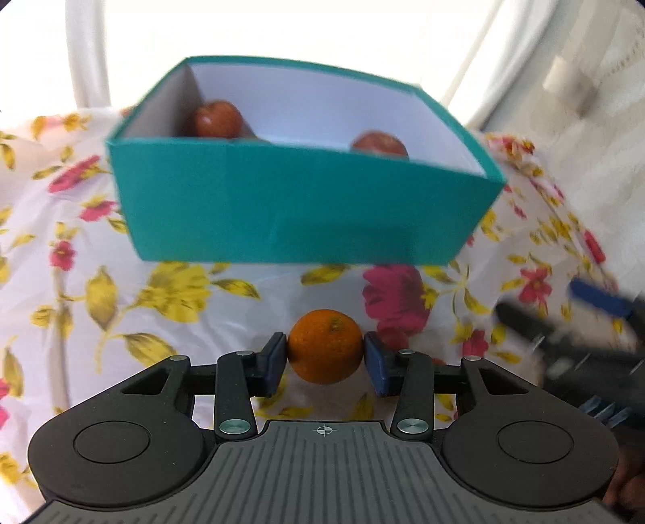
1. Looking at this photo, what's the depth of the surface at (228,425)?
about 62 mm
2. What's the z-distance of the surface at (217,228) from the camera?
about 197 mm
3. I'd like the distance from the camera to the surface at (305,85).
about 307 mm
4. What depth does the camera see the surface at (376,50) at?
about 399 mm
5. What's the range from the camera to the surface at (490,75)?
about 486 mm
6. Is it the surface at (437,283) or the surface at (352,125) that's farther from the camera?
the surface at (352,125)
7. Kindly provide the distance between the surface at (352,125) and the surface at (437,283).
about 229 mm
